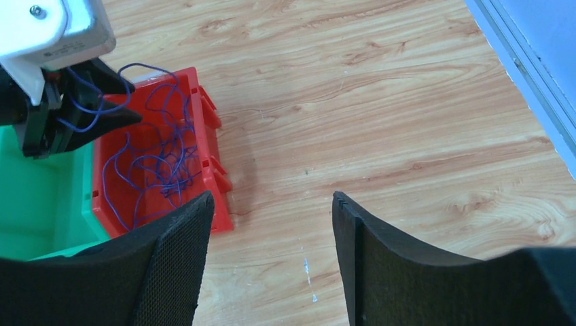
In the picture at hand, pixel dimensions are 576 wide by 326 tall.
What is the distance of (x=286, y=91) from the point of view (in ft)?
1.279

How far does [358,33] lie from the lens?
0.409 metres

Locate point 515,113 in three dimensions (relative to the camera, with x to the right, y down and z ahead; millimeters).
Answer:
(267, -56, 334)

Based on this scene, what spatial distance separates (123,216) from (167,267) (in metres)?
0.256

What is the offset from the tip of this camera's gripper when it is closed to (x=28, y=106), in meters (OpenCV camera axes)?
(-0.157, -0.054, 0.035)

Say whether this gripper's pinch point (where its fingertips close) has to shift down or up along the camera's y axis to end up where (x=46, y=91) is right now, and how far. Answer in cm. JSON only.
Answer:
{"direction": "up", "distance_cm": 6.3}

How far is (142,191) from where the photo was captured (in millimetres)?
357

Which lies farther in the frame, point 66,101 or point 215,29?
point 215,29

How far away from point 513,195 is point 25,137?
1.432ft

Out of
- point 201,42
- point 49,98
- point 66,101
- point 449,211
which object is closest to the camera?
point 49,98

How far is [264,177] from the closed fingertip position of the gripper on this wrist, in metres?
0.201

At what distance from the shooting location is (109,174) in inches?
11.86

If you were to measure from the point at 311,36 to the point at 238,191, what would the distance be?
245 mm

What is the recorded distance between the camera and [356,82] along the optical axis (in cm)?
38.0

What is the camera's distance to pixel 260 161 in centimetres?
35.7

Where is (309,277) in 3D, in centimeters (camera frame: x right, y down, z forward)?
(2.5, 12.0, 30.1)

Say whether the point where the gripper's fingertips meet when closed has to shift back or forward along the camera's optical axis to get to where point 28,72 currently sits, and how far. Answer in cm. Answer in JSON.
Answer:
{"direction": "forward", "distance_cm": 2.0}

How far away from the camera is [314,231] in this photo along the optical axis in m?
0.318

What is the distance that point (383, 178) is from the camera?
32.8 cm

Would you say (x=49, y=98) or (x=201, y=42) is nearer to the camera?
(x=49, y=98)

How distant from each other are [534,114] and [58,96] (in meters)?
0.456

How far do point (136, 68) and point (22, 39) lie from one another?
0.328m

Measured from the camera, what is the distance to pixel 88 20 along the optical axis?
145mm

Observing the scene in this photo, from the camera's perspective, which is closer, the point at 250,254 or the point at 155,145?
the point at 250,254

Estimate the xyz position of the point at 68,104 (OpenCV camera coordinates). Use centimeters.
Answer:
(-15.1, -3.9, 20.2)

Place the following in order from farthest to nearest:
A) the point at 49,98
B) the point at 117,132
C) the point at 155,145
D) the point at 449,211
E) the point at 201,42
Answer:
the point at 201,42 → the point at 155,145 → the point at 117,132 → the point at 449,211 → the point at 49,98

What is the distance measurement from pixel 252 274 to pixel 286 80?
249 millimetres
